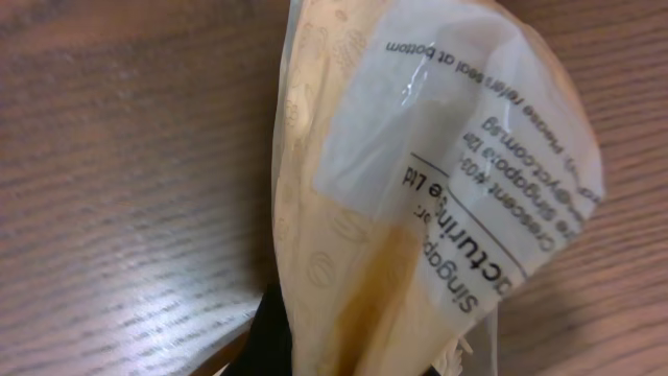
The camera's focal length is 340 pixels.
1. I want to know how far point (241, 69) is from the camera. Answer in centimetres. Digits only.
9.4
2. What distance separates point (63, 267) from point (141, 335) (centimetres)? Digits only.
3.0
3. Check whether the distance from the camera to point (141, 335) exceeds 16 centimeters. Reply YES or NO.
NO
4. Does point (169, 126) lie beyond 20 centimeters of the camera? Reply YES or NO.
NO
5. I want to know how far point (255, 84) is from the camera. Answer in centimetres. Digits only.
9.5
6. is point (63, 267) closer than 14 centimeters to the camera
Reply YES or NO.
YES
